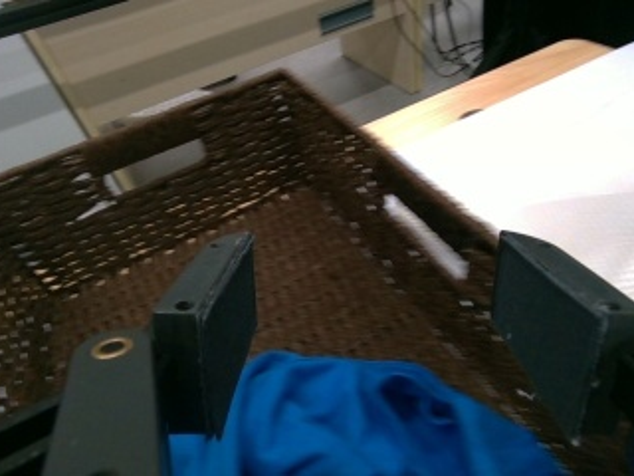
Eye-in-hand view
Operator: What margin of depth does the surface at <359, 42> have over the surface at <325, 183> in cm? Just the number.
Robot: 152
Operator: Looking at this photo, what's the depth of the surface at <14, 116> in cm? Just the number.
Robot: 116
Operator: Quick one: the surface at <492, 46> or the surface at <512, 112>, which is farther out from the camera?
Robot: surface at <492, 46>
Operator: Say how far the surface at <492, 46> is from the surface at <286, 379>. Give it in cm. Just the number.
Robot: 146
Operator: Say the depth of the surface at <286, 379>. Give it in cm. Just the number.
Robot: 22
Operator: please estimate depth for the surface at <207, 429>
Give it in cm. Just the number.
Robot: 7
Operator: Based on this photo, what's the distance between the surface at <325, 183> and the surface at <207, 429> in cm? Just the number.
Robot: 31
